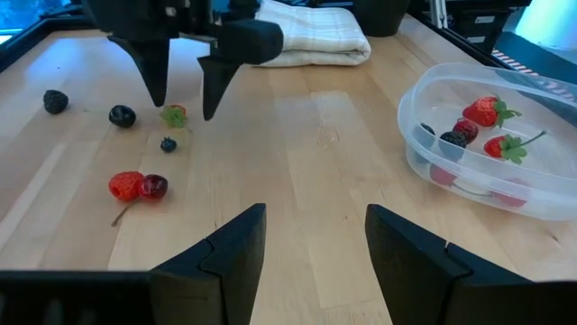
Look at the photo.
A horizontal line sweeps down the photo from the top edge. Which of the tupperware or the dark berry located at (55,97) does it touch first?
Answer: the dark berry
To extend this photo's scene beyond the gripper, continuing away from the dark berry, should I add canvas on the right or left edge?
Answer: right
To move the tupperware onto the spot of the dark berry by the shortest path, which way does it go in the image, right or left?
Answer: left
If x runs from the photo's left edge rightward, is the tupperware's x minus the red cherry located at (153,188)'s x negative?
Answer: no
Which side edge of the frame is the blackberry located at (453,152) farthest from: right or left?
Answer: left
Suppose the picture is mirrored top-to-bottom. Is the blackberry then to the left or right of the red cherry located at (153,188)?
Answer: right
